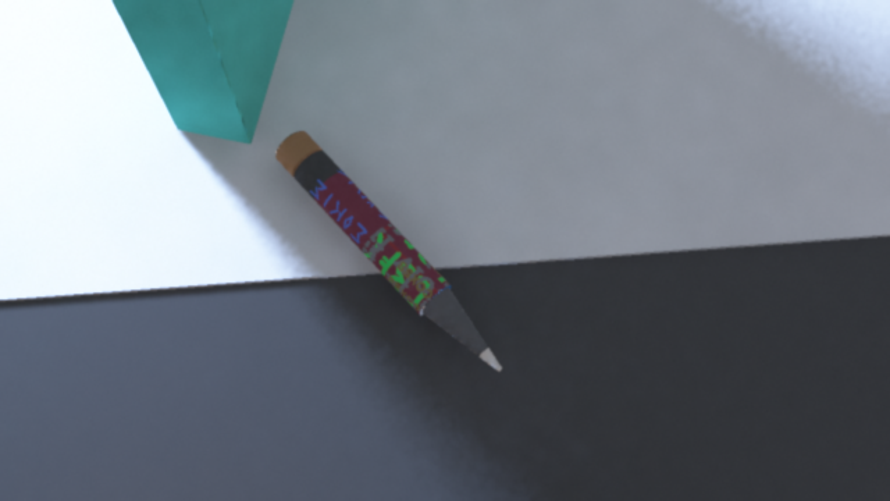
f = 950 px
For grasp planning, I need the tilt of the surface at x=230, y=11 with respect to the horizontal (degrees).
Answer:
90
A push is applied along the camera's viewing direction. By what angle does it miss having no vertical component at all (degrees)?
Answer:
71
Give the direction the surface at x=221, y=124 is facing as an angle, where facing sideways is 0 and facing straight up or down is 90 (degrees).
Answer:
0
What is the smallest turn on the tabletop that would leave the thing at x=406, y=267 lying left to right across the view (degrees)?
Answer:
48
